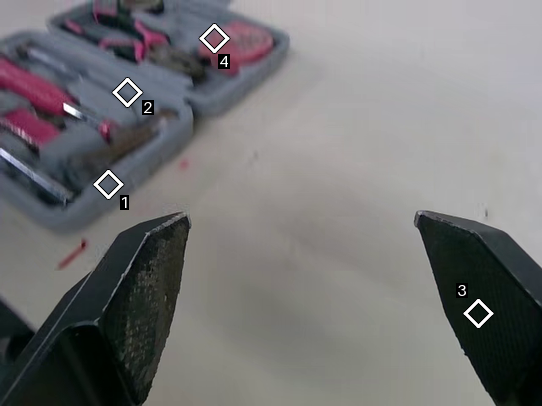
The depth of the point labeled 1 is 19 centimetres.
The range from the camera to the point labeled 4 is 29 centimetres.
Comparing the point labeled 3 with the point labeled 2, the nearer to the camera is the point labeled 3.
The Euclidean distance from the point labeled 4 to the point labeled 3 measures 29 centimetres.
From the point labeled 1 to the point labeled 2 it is 10 centimetres.
